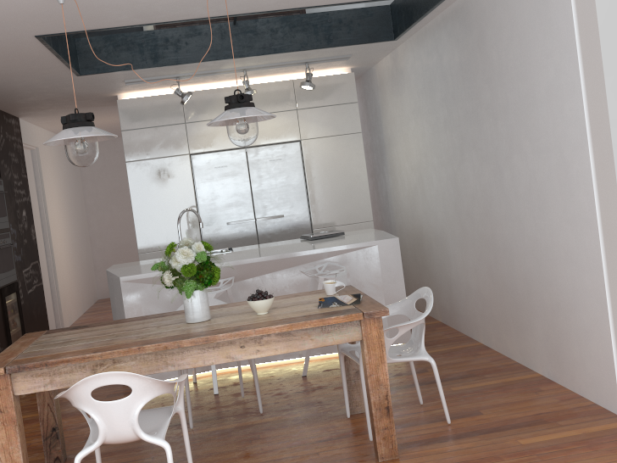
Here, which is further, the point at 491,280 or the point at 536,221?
the point at 491,280

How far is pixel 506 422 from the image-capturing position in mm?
3968

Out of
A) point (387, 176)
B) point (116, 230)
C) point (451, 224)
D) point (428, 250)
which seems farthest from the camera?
point (116, 230)

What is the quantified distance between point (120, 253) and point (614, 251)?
1080cm

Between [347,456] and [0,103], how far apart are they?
5.06 m

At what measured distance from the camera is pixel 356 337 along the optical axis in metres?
3.62

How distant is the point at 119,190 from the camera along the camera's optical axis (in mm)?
11868

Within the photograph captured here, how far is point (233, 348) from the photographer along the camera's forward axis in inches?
139

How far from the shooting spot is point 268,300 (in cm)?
385

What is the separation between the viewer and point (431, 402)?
447cm

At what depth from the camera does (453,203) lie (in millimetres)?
5950

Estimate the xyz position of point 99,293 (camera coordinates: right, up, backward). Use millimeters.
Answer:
(-3317, -987, -11898)

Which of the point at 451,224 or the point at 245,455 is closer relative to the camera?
the point at 245,455

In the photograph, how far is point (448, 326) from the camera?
21.3 feet

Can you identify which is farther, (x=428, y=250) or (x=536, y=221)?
(x=428, y=250)

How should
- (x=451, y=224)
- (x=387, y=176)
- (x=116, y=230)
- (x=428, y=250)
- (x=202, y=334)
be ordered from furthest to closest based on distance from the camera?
(x=116, y=230)
(x=387, y=176)
(x=428, y=250)
(x=451, y=224)
(x=202, y=334)

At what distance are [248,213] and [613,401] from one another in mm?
4391

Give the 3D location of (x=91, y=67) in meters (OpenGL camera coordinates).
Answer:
(-1.78, 1.35, -6.12)

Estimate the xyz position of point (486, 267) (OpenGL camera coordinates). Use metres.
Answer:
(1.27, -0.26, -5.43)

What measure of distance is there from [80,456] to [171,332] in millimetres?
738

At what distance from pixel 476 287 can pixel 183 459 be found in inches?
105

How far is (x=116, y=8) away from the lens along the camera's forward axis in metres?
4.25

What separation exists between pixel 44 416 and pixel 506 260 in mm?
3031
